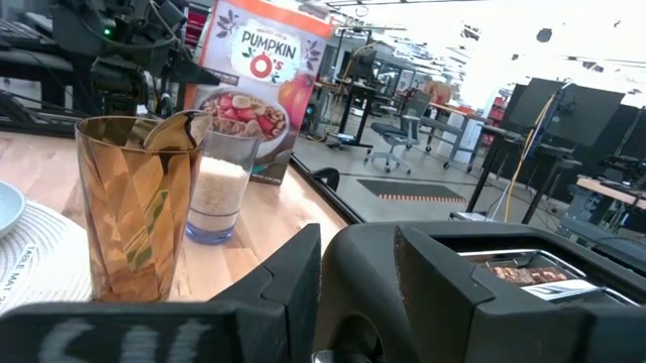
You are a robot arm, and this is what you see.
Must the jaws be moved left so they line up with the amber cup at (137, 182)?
yep
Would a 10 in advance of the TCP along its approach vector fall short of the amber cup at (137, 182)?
nope
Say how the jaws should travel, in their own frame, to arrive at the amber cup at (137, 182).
left: 5.7 in, down: 0.9 in and forward: 4.7 in
